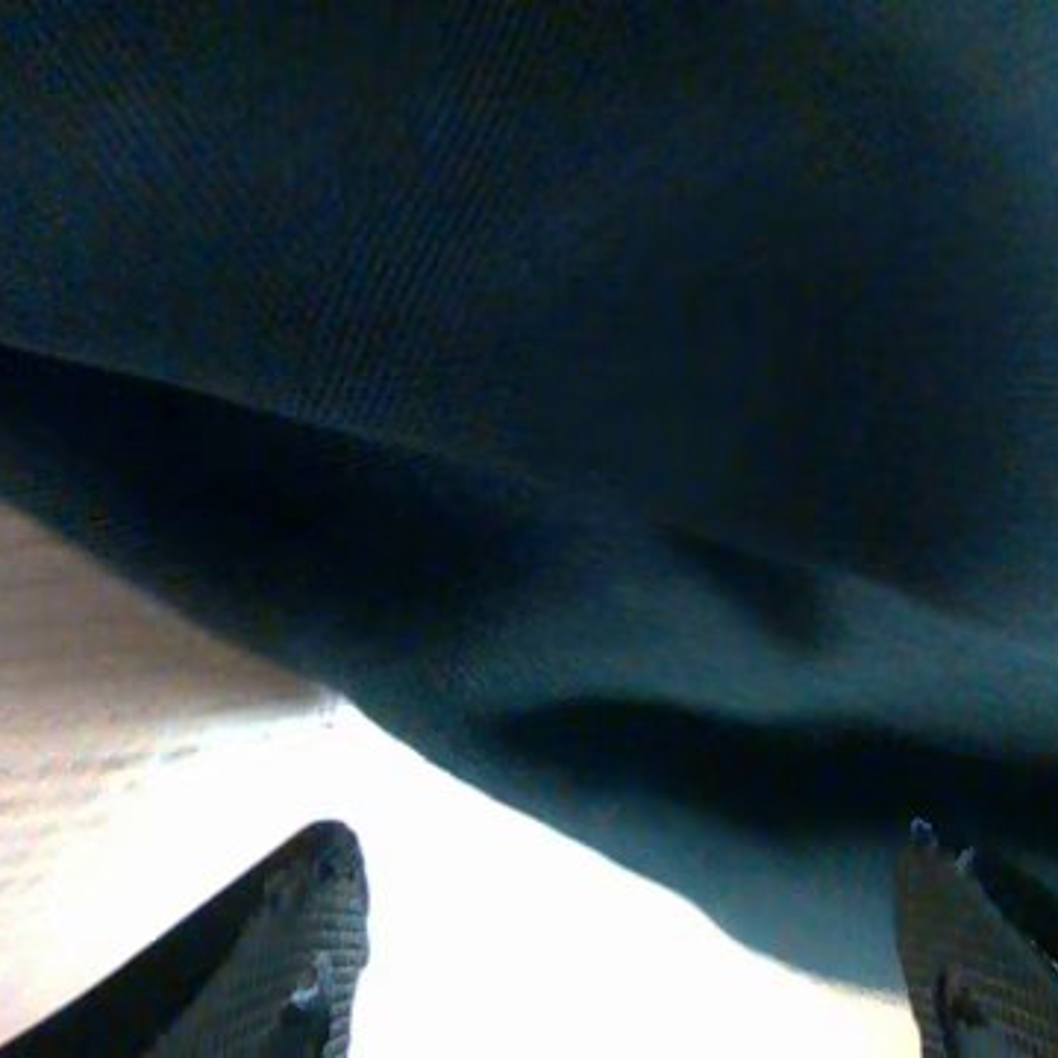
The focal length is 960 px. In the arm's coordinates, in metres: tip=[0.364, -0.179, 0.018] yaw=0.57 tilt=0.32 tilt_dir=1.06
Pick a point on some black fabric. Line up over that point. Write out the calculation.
Black fabric: at (839, 407)
Spot straight below the gripper: (575, 757)
Gap right in the picture ~ 0.028 m
Gap up in the picture ~ 0.042 m
Picture right, in the arm's axes = (cos(yaw), sin(yaw)) = (cos(0.57), sin(0.57)) = (0.842, 0.540)
Picture up, in the arm's axes = (-sin(yaw), cos(yaw)) = (-0.540, 0.842)
Move = gap right * picture right + gap up * picture up = 0.028 * (0.842, 0.540) + 0.042 * (-0.540, 0.842) = (0.001, 0.050) m
Goal = tip + move = (0.364, -0.179) + (0.001, 0.050) = (0.365, -0.129) m
Distance to move = sqrt(0.001**2 + 0.050**2) = 0.050 m
Lined up to begin with (within 0.02 m)? 0.050 >= 0.02, so no
